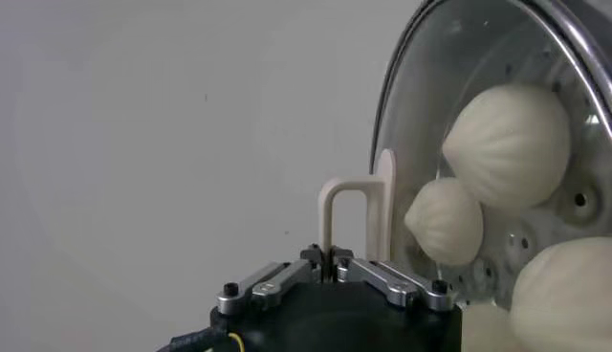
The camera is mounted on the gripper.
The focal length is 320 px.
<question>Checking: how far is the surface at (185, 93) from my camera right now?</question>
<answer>52 centimetres.</answer>
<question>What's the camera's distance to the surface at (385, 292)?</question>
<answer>17 centimetres.</answer>
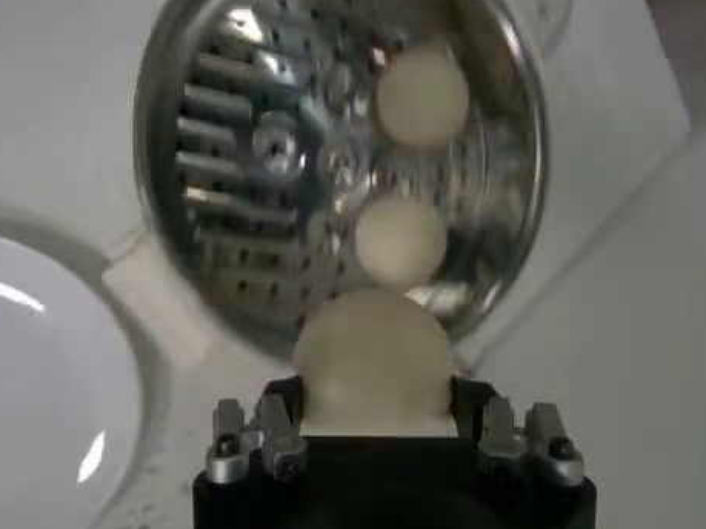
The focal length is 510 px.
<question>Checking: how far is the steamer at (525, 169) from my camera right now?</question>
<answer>39 centimetres.</answer>
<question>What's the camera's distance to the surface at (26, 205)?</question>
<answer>45 centimetres.</answer>
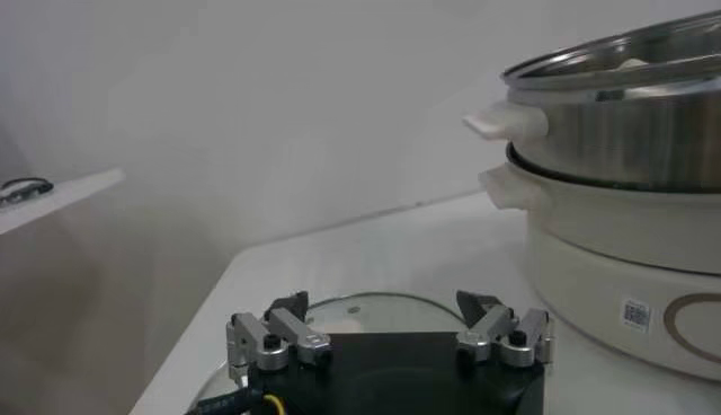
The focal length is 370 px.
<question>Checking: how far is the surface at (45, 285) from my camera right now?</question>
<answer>76 centimetres.</answer>
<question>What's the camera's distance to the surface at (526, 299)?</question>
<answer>37 centimetres.</answer>
